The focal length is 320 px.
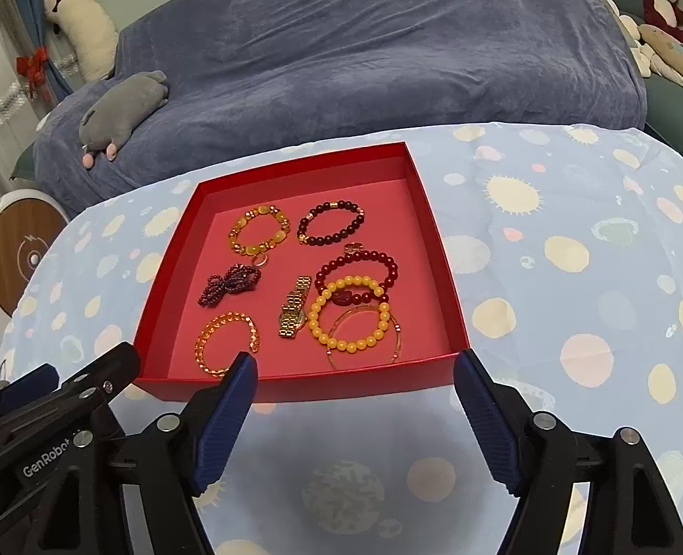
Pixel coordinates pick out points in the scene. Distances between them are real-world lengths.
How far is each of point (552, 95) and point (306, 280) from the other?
914 millimetres

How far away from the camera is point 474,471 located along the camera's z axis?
0.531 ft

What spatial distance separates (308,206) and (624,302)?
1.092 ft

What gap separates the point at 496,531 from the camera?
133 mm

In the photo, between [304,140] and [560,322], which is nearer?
[560,322]

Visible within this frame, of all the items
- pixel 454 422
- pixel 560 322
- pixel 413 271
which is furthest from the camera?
pixel 413 271

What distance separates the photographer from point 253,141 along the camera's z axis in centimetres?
82.3

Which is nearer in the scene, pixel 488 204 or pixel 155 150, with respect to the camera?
pixel 488 204

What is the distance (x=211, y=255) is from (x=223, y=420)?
28.4 cm

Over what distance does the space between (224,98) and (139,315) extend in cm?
87.0

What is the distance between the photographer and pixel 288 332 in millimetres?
248

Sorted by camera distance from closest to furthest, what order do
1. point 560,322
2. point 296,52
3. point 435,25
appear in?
1. point 560,322
2. point 435,25
3. point 296,52

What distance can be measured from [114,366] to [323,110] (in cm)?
81.5

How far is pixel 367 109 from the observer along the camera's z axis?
2.517 feet

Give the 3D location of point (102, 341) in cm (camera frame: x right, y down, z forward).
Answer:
(-27.2, 7.3, 28.9)

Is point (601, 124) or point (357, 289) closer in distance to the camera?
point (357, 289)

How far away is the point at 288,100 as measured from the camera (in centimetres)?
78.2

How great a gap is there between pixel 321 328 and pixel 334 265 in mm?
61

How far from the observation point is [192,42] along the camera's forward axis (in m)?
1.013

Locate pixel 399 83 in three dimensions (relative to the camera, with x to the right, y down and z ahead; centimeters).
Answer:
(14.9, -51.0, 73.6)

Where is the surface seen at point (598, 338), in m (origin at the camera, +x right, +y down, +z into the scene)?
(0.198, 0.048, 0.191)

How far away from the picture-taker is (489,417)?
7.7cm

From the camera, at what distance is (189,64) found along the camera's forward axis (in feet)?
3.454
